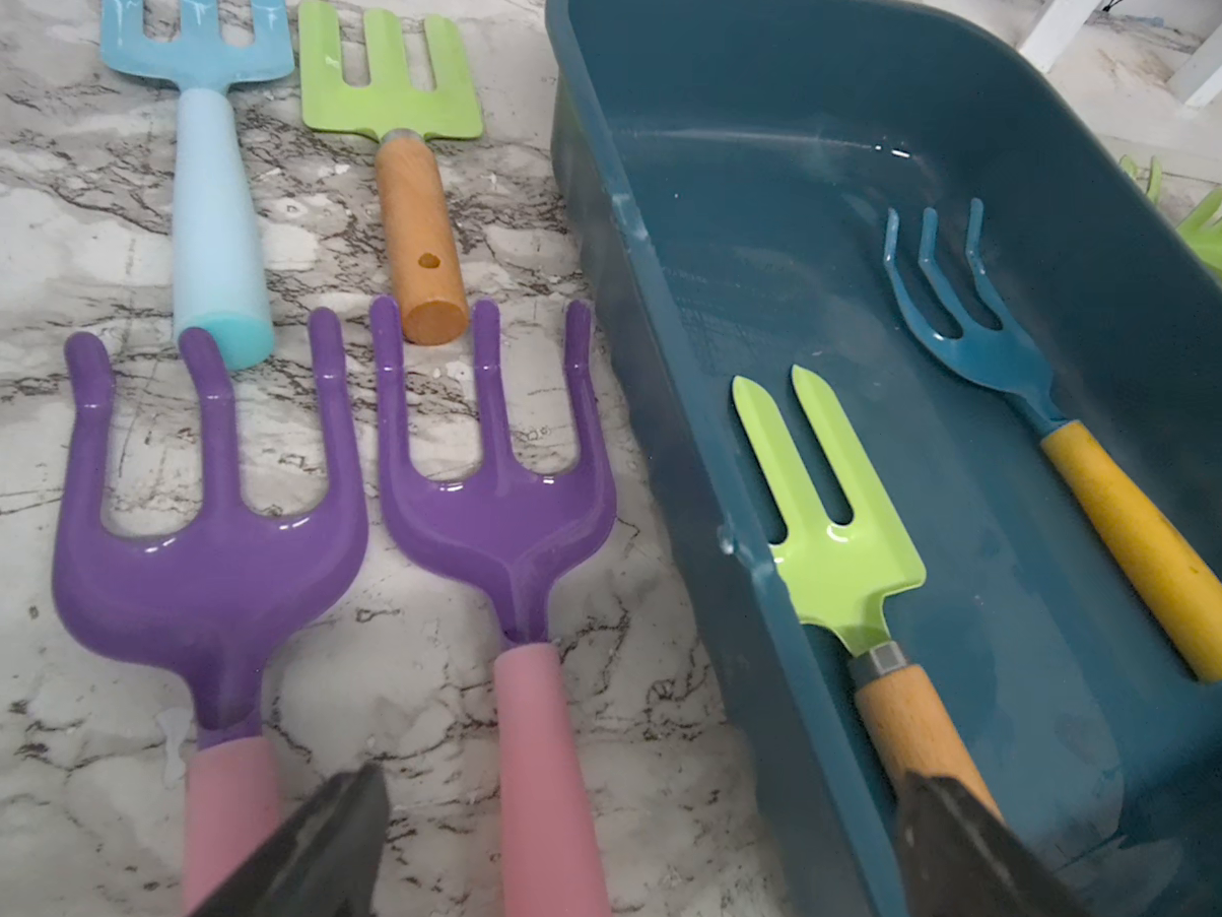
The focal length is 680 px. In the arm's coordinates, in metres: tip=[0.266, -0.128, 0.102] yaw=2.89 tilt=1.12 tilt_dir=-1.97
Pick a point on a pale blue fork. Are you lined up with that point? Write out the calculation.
Pale blue fork: pixel (212, 217)
Where the gripper would land if it went straight down: (545, 852)
Gap right in the picture ~ -0.115 m
Gap up in the picture ~ 0.152 m
Picture right, in the arm's axes = (cos(yaw), sin(yaw)) = (cos(2.89), sin(2.89)) = (-0.969, 0.249)
Picture up, in the arm's axes = (-sin(yaw), cos(yaw)) = (-0.249, -0.969)
Move = gap right * picture right + gap up * picture up = -0.115 * (-0.969, 0.249) + 0.152 * (-0.249, -0.969) = (0.074, -0.176) m
Target = tip + move = (0.266, -0.128) + (0.074, -0.176) = (0.340, -0.304) m
Distance to move = sqrt(0.074**2 + (-0.176)**2) = 0.191 m
Lined up (within 0.02 m)? 0.191 >= 0.02, so no
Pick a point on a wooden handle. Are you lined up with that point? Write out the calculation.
Wooden handle: pixel (421, 247)
Where the gripper would land if it went straight down: (545, 852)
Gap right in the picture ~ -0.055 m
Gap up in the picture ~ 0.156 m
Picture right, in the arm's axes = (cos(yaw), sin(yaw)) = (cos(2.89), sin(2.89)) = (-0.969, 0.249)
Picture up, in the arm's axes = (-sin(yaw), cos(yaw)) = (-0.249, -0.969)
Move = gap right * picture right + gap up * picture up = -0.055 * (-0.969, 0.249) + 0.156 * (-0.249, -0.969) = (0.014, -0.165) m
Target = tip + move = (0.266, -0.128) + (0.014, -0.165) = (0.280, -0.293) m
Distance to move = sqrt(0.014**2 + (-0.165)**2) = 0.166 m
Lined up (within 0.02 m)? 0.166 >= 0.02, so no
